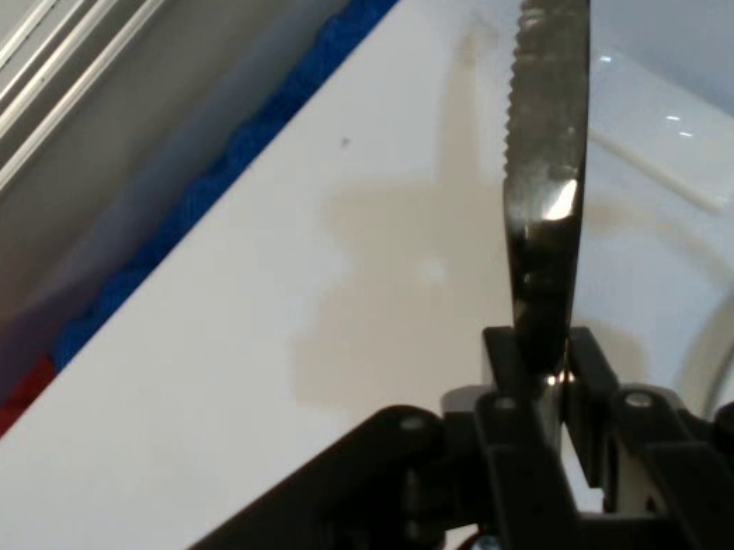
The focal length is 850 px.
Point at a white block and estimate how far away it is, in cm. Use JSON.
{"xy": [681, 145], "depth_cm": 31.4}
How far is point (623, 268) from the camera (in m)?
0.331
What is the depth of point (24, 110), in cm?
46.2
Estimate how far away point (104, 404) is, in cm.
39.5
